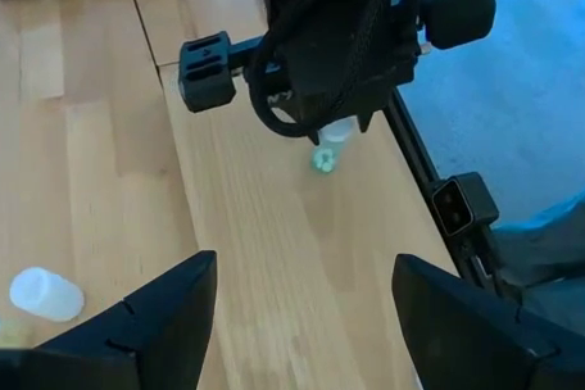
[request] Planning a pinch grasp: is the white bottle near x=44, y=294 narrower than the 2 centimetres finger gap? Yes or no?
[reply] no
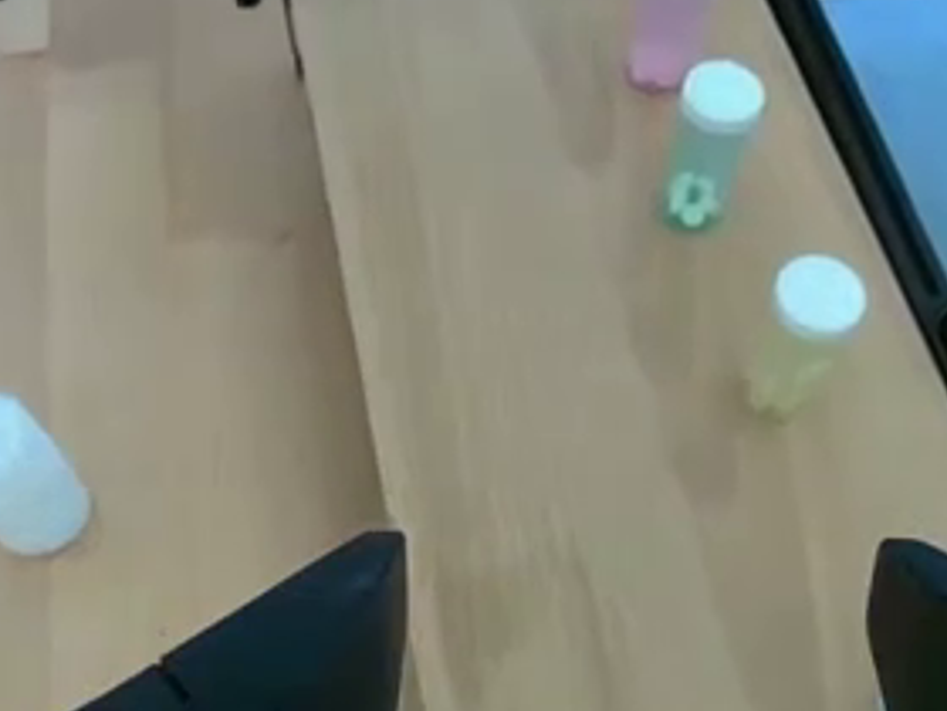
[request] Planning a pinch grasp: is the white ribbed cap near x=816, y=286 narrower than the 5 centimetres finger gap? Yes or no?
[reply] yes
